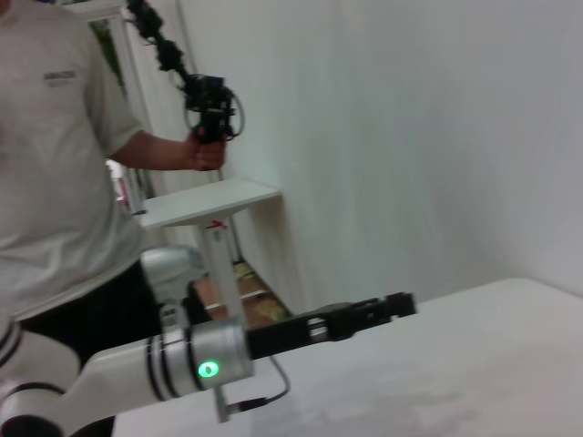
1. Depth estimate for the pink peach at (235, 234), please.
I can't spot any pink peach.
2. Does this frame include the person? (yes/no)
Yes.
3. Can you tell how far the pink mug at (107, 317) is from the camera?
I can't tell, because I don't see any pink mug.
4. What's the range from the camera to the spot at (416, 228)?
Approx. 107.8 centimetres.
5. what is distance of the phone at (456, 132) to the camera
I can't answer that: there isn't a phone in the photo.
